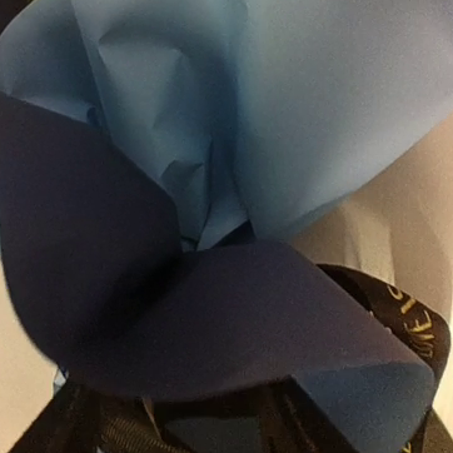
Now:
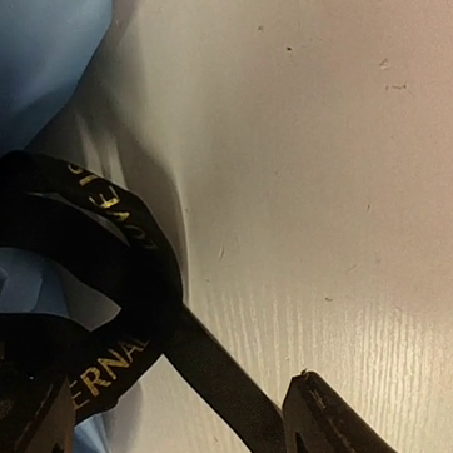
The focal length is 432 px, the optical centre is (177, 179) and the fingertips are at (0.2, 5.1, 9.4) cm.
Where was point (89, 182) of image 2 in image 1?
[410, 308]
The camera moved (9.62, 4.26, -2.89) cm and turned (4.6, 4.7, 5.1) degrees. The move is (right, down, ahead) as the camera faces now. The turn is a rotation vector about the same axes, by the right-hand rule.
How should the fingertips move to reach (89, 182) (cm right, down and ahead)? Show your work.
In image 1: (410, 308)
Lens distortion: too large to triangulate
Depth by eye ~ 14.9 cm
Right of the camera = (x - centre x) * depth / focal length = (89 - 177) * 14.9 / 432 = -3.0 cm
Down from the camera = (y - centre y) * depth / focal length = (182 - 179) * 14.9 / 432 = 0.1 cm
Offset = (right, down, depth) - fingertips = (-3.0, 0.1, 14.9) - (0.2, 5.1, 9.4) = (-3.2, -5.0, 5.5) cm
Is that point where the fingertips would close? no
